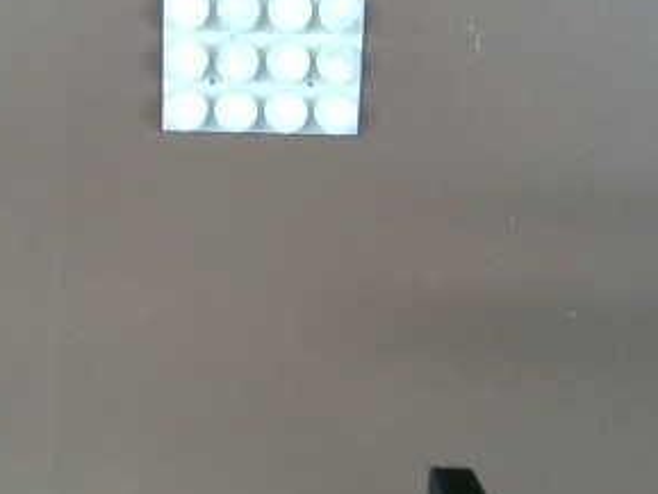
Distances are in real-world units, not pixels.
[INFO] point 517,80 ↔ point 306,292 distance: 20 centimetres.
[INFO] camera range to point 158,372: 62 centimetres.
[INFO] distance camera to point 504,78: 58 centimetres.
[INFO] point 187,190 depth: 58 centimetres.
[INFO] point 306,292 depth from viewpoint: 61 centimetres.
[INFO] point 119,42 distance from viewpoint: 55 centimetres.
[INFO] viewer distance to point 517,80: 58 centimetres.
